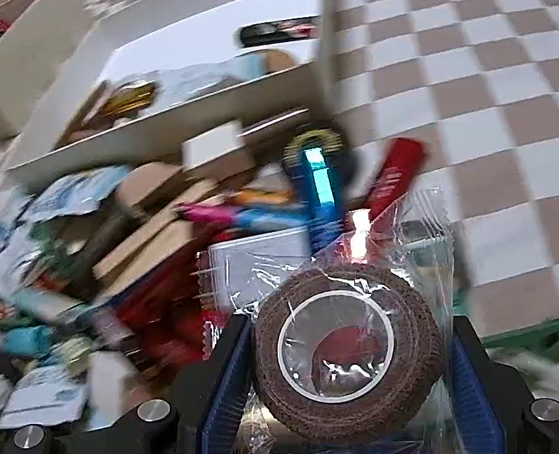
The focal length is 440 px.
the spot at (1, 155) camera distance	501 millimeters
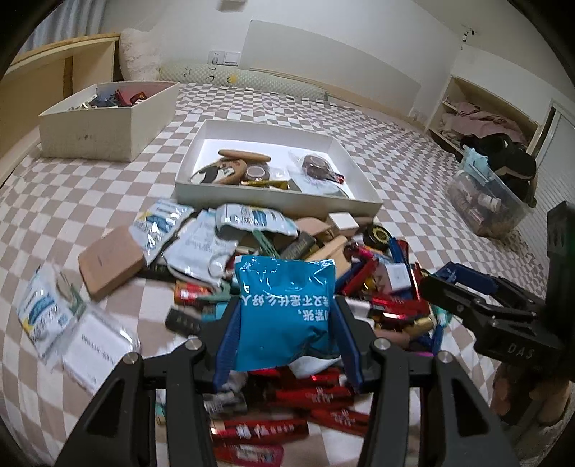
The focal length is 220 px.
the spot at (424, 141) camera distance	1071 millimeters
